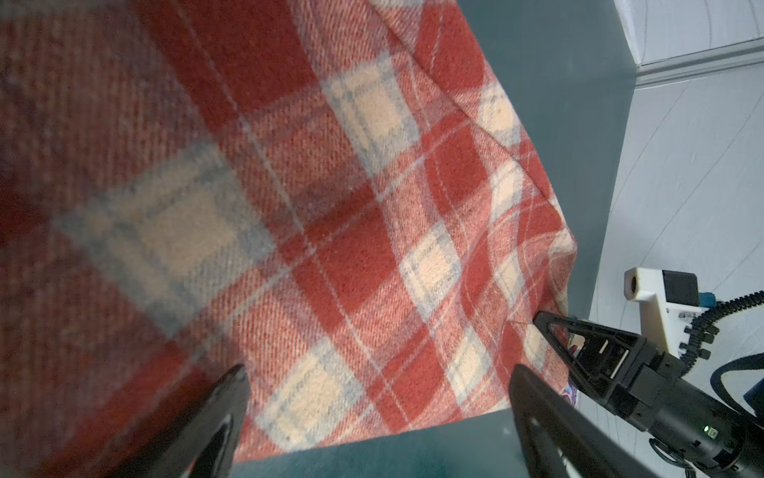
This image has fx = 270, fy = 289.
(1) How far is the cloth at x=277, y=196 from my fingertips? Tell me briefly.
Solution: roughly 74 millimeters
